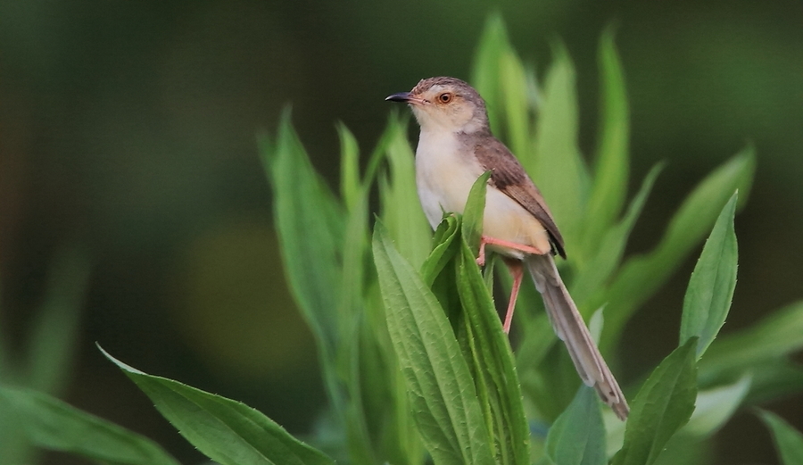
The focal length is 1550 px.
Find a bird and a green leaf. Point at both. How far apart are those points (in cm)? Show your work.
Bird: pixel (503, 211), depth ≈ 44.3 cm
Green leaf: pixel (306, 233), depth ≈ 42.1 cm
Difference across the image ≈ 5.5 cm
Depth difference = 44.3 - 42.1 = 2.2 cm
Total distance = √(difference across the image² + depth difference²) = √(5.5² + 2.2²) = 5.9 cm
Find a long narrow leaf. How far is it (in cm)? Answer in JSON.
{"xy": [608, 144], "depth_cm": 46.7}
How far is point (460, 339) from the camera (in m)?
0.334
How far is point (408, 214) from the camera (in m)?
0.415
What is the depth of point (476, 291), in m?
0.324
